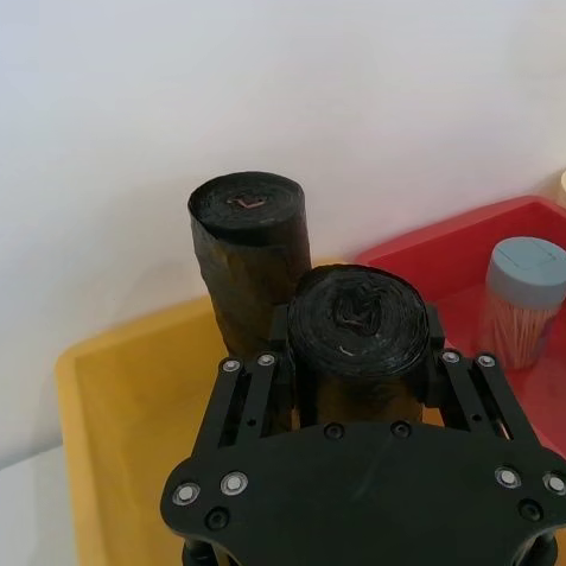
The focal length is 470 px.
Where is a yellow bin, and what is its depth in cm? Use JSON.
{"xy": [135, 385], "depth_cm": 28.1}
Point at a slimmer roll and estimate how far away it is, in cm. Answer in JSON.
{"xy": [246, 215], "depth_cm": 18.7}
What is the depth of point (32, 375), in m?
0.263
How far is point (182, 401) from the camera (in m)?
0.297
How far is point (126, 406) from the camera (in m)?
0.280
